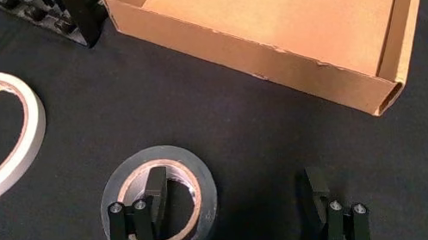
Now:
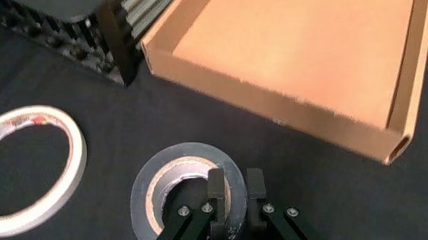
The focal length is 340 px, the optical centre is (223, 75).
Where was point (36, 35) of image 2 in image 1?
out of view
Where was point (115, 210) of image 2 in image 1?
[79, 180]
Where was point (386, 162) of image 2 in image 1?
[376, 113]
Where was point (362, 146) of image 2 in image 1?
[349, 98]
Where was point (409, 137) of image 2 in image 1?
[401, 84]
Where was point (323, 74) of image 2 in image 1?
[307, 24]
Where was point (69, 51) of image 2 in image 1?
[24, 10]
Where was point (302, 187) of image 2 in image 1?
[285, 145]
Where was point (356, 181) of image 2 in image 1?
[343, 136]
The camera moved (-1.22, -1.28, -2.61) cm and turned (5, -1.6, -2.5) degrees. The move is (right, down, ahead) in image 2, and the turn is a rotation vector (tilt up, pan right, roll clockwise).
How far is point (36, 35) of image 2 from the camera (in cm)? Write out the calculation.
Same point in image 1: out of view, so can't triangulate
Depth by eye ~ 32.6 cm
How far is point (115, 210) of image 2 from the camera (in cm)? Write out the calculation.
Same point in image 1: (79, 180)
Lens distortion: small
With the camera's turn undone = (79, 180) rotated by (-5, 1.6, 2.5) degrees = (81, 206)
Shift in x = 81 - 115 = -34 px
Pixels from centre = 81 - 223 = -142 px
Depth = (focal length * move right - pixels from centre * move ahead) / shift = (340 * (-1.22) - (-142) * (-2.61)) / (-34) = (-414.8 - 370.62) / (-34) = -785.42 / (-34) = 23.1 cm
